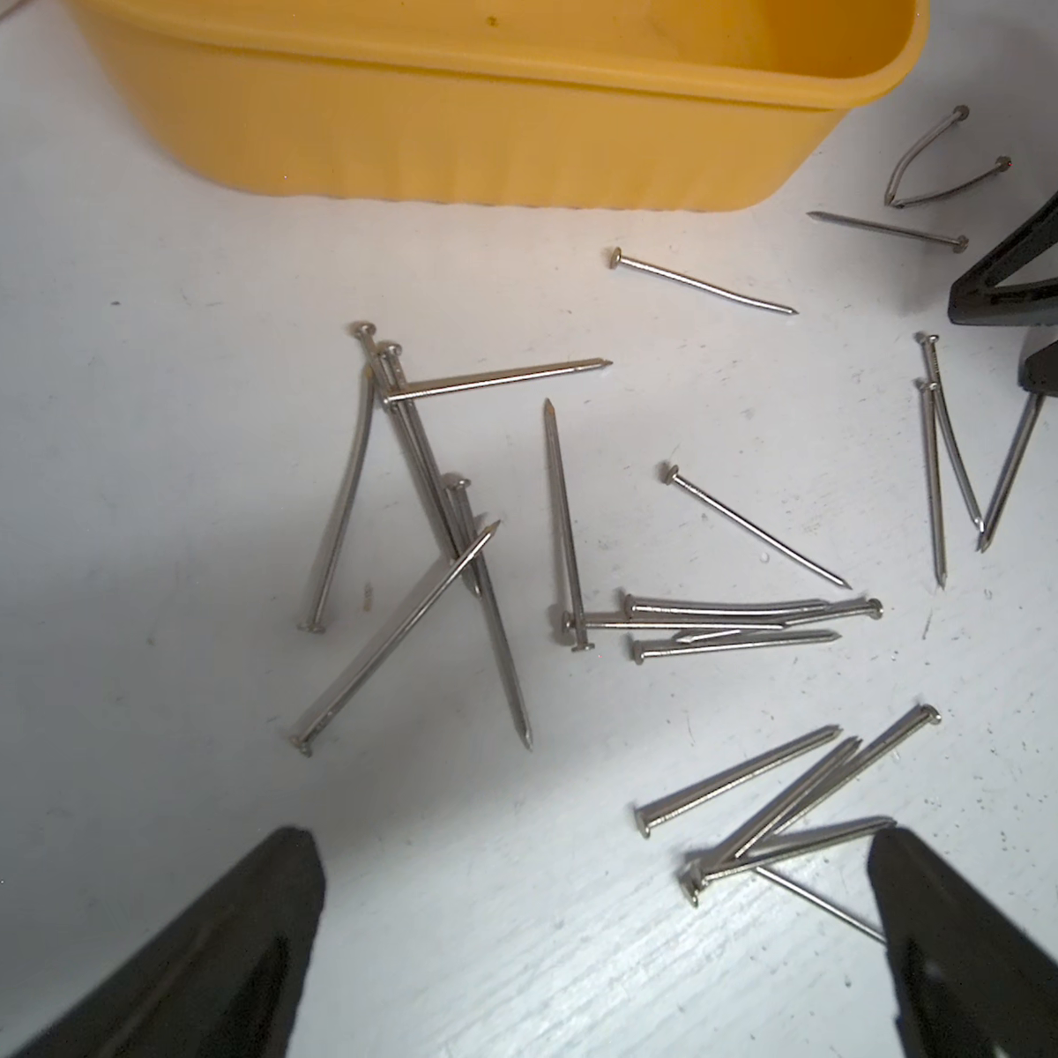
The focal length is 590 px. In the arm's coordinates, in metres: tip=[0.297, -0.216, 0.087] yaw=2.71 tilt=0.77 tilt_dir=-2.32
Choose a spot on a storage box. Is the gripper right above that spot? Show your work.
Storage box: pixel (478, 137)
Spot straight below the gripper: (524, 783)
Error right in the picture ≈ -0.023 m
Error up in the picture ≈ 0.161 m
Picture right, in the arm's axes = (cos(yaw), sin(yaw)) = (cos(2.71), sin(2.71)) = (-0.908, 0.418)
Picture up, in the arm's axes = (-sin(yaw), cos(yaw)) = (-0.418, -0.908)
Move = error right * picture right + error up * picture up = -0.023 * (-0.908, 0.418) + 0.161 * (-0.418, -0.908) = (-0.046, -0.156) m
New position = tip + move = (0.297, -0.216) + (-0.046, -0.156) = (0.251, -0.372) m
Length of the move = sqrt((-0.046)^2 + (-0.156)^2) = 0.163 m
Lined up (within 0.02 m)? 0.163 >= 0.02, so no
